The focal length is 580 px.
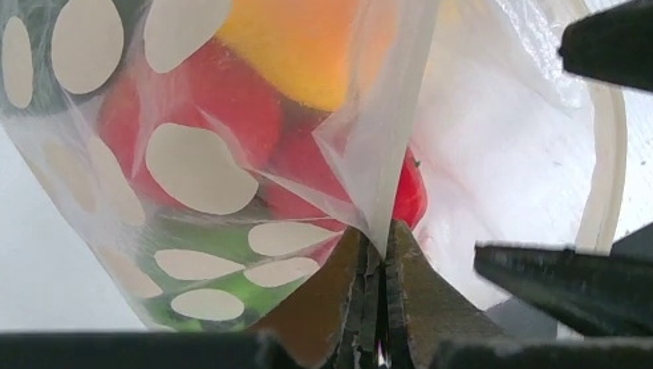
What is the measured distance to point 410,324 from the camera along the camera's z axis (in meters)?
0.08

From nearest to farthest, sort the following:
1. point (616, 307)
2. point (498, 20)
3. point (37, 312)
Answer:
point (616, 307) → point (498, 20) → point (37, 312)

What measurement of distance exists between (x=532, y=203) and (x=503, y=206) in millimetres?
17

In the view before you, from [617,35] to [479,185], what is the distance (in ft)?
0.66

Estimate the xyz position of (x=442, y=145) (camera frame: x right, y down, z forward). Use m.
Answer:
(0.062, -0.021, 0.309)

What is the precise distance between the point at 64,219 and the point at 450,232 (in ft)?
0.72

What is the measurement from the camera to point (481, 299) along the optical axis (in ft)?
1.19

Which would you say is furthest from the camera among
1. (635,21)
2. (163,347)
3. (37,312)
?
(37,312)

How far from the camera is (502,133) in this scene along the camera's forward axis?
0.998 feet

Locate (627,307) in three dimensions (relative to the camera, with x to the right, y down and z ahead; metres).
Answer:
(0.048, 0.020, 0.088)

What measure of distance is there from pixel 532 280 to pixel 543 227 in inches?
9.55

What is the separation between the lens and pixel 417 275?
10.2 cm

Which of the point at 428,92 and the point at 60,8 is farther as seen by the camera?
the point at 428,92

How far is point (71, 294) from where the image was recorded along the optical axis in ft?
1.22

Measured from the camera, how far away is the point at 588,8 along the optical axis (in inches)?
10.50

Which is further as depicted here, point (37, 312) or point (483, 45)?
point (37, 312)

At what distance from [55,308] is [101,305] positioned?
30 millimetres

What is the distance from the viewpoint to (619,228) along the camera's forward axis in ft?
1.08

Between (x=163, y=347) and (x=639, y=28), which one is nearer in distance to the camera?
(x=163, y=347)

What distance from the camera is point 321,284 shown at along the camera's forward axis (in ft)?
0.32

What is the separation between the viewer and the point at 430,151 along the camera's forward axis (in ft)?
1.02

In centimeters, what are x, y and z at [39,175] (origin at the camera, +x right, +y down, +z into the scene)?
(-14.9, -0.5, 31.4)
